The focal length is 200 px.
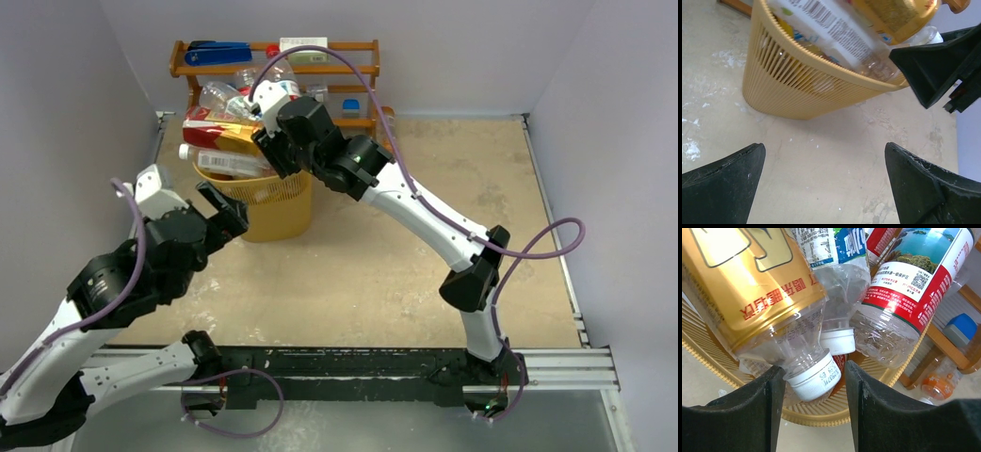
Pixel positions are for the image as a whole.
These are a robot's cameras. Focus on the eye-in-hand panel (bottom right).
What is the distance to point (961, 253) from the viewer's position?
171 millimetres

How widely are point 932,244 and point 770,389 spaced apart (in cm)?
16.4

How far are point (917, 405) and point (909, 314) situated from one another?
4.19 inches

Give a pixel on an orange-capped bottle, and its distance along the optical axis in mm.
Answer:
(938, 387), 466 mm

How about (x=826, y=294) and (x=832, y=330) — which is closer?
(x=826, y=294)

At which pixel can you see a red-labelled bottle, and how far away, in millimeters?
(914, 279), 163 millimeters

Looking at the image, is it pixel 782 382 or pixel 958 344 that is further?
pixel 958 344

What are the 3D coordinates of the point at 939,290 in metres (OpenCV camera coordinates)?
(0.087, -0.040, 0.169)

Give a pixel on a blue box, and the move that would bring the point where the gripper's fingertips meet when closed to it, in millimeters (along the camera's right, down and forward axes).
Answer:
[962,328], offset (240, -39, 218)

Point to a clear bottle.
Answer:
(840,279)

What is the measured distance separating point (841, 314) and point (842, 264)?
3.3 centimetres

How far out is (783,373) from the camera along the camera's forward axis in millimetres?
120

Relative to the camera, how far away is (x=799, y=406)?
16.6 cm

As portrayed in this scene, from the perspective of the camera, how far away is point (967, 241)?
17.0cm

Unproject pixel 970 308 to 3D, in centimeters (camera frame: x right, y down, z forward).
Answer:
(27.2, -6.1, 41.1)

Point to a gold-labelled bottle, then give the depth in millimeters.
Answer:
[751, 289], 82 millimeters

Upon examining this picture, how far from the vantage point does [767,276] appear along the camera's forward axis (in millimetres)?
84

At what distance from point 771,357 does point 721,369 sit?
0.084 metres

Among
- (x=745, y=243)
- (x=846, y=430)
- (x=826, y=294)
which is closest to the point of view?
(x=745, y=243)

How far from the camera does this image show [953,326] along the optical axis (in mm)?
368

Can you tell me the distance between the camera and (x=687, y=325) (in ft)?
0.546

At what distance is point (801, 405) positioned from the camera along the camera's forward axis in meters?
0.167
